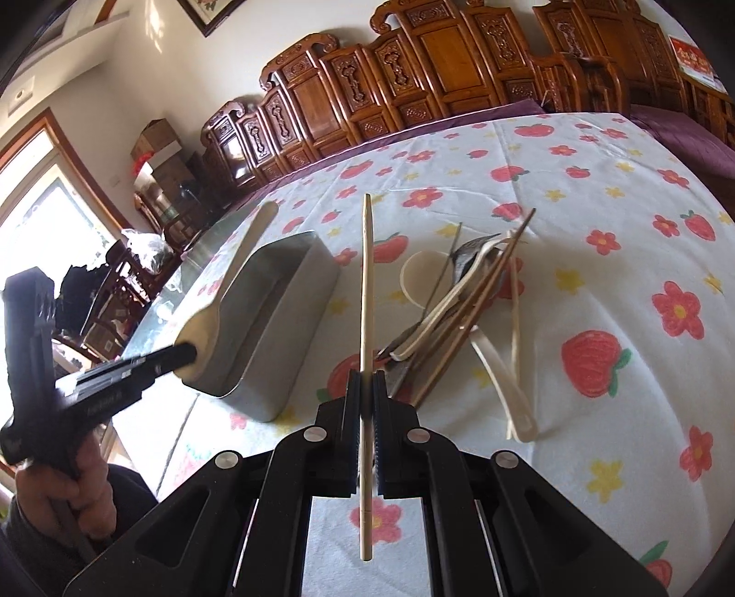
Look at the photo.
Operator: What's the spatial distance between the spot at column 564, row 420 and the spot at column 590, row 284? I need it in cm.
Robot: 11.1 cm
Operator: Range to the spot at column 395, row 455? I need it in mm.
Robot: 74 mm
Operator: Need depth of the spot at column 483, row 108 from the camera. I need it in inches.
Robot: 34.7 in
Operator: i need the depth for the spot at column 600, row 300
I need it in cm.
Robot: 15.8 cm
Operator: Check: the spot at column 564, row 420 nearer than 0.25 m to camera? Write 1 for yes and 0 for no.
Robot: 1
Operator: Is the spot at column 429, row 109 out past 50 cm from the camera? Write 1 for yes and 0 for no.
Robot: 1
